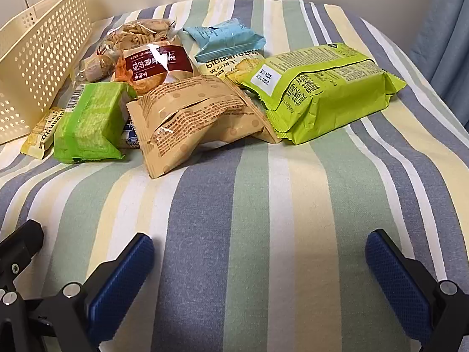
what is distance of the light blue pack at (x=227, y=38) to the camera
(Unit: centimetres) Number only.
25.4
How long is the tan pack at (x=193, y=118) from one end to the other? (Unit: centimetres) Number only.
7.7
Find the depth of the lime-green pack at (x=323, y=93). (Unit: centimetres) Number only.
18.1
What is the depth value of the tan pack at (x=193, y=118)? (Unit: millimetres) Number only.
160
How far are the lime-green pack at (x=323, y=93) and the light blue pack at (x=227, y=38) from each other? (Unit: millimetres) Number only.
136
